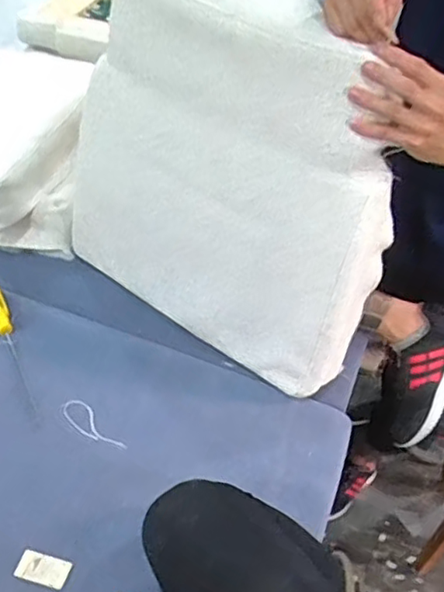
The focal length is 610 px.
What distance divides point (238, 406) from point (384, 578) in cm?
94.3

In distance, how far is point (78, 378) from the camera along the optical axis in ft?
3.15

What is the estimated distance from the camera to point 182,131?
846 mm

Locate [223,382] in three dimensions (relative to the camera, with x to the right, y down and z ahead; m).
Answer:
(0.002, 0.141, 0.994)

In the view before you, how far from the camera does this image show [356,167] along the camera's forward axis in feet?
2.46

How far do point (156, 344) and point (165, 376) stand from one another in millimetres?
76

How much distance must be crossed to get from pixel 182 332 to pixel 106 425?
0.23m

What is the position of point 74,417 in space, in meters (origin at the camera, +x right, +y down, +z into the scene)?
(-0.221, 0.183, 0.903)

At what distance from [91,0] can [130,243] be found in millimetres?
1117

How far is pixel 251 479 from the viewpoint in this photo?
85.7 cm

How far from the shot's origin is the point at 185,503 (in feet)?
2.16

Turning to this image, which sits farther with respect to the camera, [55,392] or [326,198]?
[55,392]

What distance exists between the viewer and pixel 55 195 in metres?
1.17

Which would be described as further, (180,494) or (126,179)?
(126,179)

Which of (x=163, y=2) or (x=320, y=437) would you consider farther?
(x=320, y=437)

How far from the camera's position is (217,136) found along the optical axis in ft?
2.66

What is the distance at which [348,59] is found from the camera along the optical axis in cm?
71.3

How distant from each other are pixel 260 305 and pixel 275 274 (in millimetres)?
66

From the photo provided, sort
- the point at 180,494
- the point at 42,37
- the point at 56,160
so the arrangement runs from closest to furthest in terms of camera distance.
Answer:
the point at 180,494
the point at 56,160
the point at 42,37

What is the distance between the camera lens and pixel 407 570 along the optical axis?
1605 millimetres

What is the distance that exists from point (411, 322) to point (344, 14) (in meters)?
0.54

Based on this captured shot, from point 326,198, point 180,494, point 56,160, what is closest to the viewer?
point 180,494

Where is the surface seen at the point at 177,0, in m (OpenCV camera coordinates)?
(-0.056, -0.365, 0.787)
